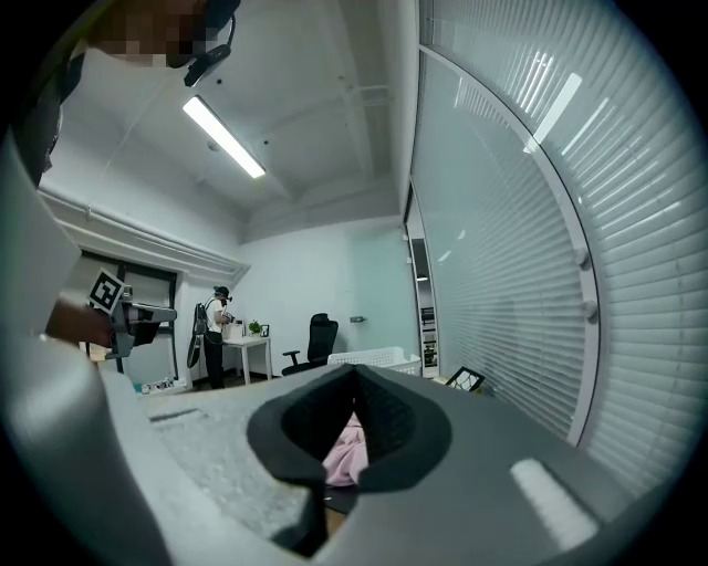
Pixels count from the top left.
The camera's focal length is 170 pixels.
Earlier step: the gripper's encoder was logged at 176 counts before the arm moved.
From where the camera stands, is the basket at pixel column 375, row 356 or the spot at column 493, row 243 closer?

the spot at column 493, row 243

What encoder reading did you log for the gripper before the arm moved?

The gripper's encoder was logged at 176 counts.

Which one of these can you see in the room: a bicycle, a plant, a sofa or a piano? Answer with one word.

Plant

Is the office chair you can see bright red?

No, it's black.

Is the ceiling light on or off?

On.

